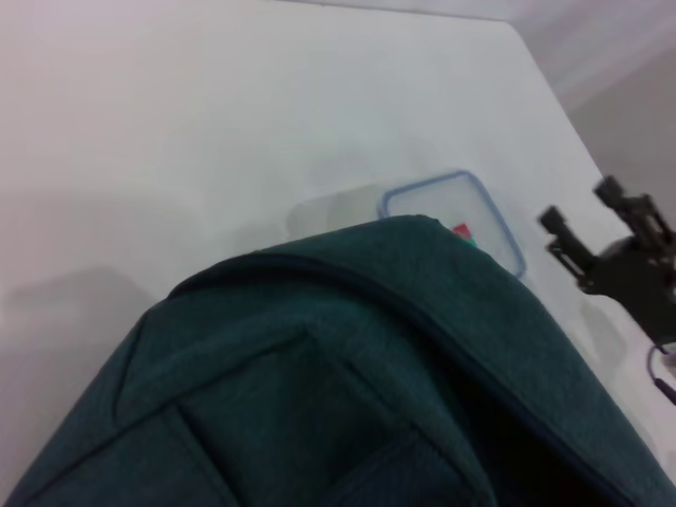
How far is point 503,92 to point 571,338, in cm? Format: JSON
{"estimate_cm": 28.0}
How far is point 396,20 to point 161,48, in cm? Format: JSON
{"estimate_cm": 28.3}
How far is point 208,16 to point 275,180, in cm? Format: JSON
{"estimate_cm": 12.6}
